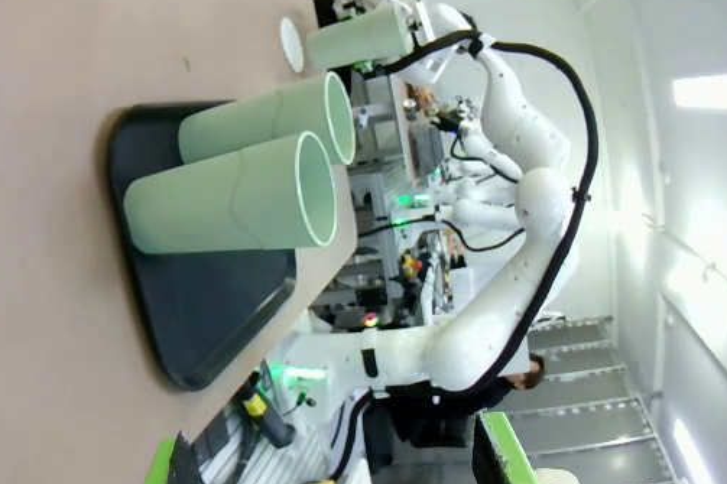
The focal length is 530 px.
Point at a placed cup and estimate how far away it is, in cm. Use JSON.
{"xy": [314, 104], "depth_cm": 43.6}
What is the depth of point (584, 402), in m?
4.017
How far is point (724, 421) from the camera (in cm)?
248.6
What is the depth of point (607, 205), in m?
4.670
